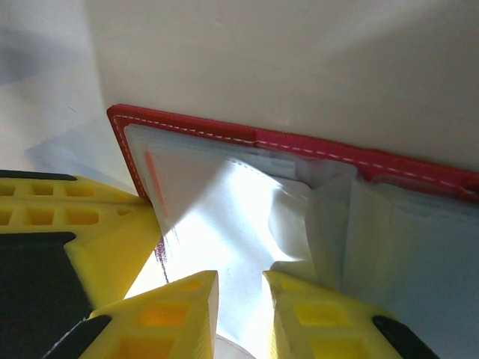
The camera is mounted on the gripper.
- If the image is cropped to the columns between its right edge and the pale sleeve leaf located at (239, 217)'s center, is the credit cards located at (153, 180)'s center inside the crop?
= no
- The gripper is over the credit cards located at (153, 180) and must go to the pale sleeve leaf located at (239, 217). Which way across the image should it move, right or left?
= right
